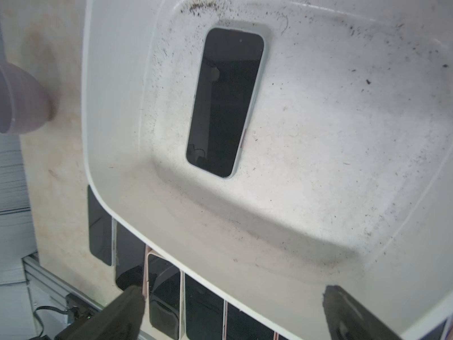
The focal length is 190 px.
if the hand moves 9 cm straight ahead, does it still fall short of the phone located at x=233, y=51 yes
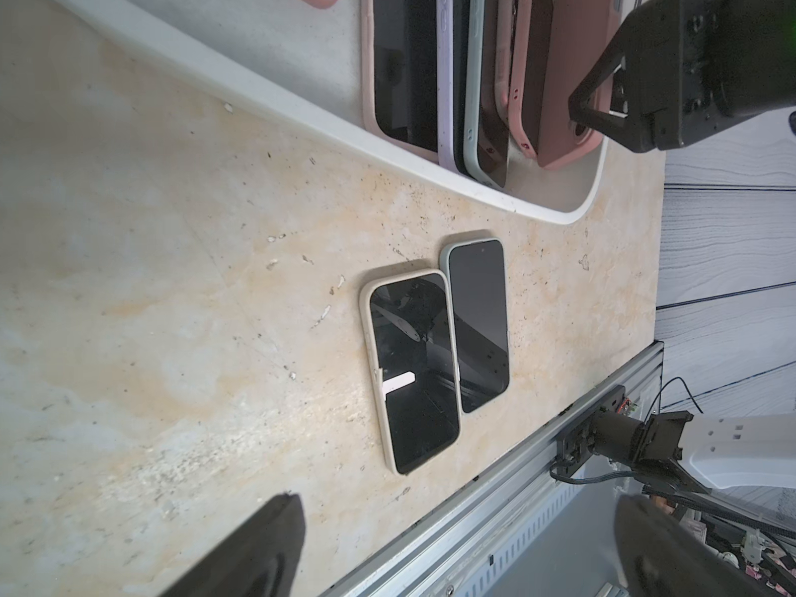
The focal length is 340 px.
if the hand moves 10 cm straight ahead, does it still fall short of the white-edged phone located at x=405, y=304 yes
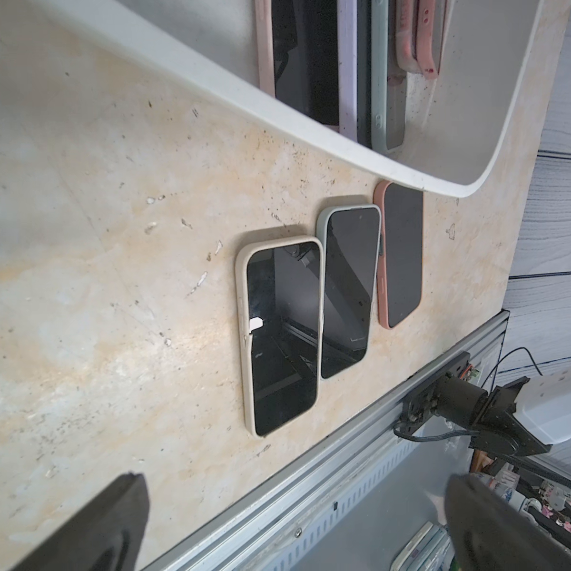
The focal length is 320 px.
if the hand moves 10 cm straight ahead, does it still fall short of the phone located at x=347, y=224 yes
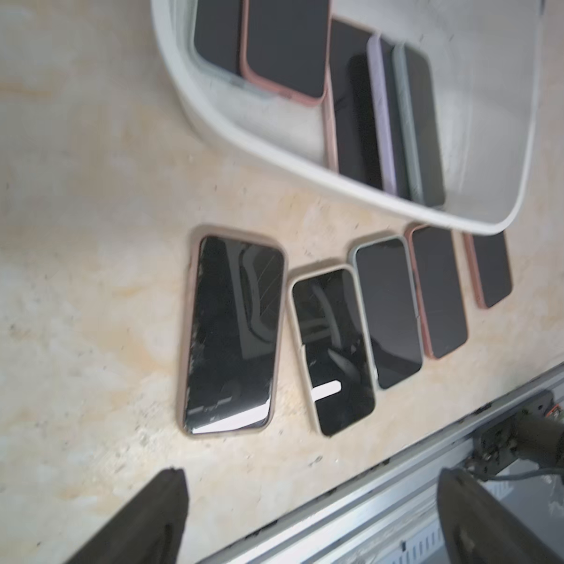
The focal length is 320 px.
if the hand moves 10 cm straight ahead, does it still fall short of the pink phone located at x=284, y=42 yes
